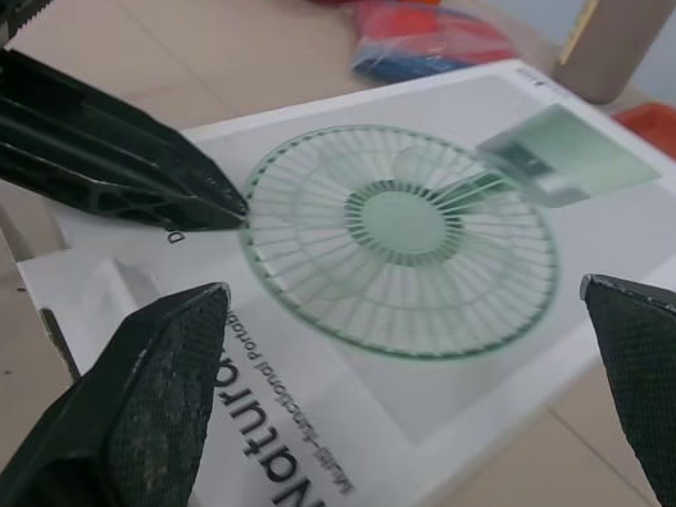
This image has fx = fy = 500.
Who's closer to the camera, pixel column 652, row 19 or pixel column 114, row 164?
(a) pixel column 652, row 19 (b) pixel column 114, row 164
b

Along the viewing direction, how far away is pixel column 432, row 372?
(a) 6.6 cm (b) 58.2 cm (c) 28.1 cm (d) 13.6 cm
d

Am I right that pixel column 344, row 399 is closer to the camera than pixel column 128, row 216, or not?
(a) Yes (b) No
a

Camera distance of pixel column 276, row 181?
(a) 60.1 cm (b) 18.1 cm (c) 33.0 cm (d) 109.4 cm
b

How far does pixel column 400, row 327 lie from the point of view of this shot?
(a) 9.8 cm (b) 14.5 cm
b

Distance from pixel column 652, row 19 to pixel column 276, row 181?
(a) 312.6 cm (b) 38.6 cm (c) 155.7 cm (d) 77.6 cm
b

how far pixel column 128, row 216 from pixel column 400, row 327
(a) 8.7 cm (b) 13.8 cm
a

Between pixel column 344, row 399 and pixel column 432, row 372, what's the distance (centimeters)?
2.6 cm

